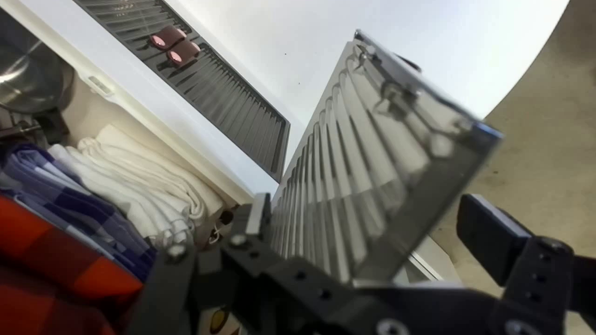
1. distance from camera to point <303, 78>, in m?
~0.587 m
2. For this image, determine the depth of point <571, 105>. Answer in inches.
~54.8 in
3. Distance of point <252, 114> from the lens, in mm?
~474 mm
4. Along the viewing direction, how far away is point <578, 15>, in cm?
~125.4 cm
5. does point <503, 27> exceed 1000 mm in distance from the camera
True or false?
False
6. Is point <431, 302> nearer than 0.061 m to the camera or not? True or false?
False
